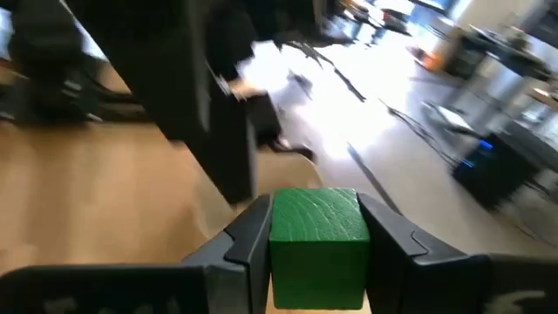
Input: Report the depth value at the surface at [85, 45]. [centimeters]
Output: 42.5
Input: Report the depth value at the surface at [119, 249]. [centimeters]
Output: 34.5
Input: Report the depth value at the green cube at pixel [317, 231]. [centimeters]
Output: 8.5
